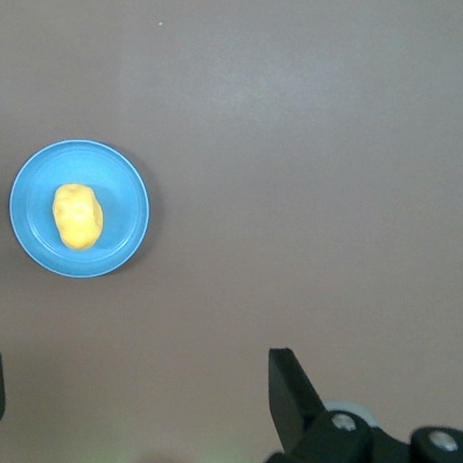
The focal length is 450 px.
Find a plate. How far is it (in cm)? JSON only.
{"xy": [89, 162], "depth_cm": 64.9}
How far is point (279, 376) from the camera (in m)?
0.134
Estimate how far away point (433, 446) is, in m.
0.094
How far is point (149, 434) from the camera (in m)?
0.711
